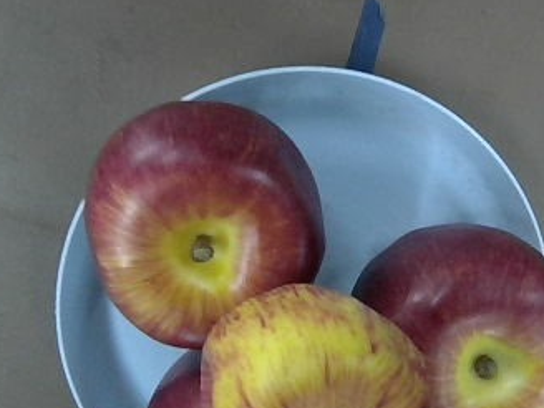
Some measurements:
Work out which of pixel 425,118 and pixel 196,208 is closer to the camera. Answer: Pixel 196,208.
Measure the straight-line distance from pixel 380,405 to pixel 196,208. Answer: 8.0 centimeters.
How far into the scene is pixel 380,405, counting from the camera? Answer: 17.7 centimeters.
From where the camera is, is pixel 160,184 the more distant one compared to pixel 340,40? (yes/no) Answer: No.
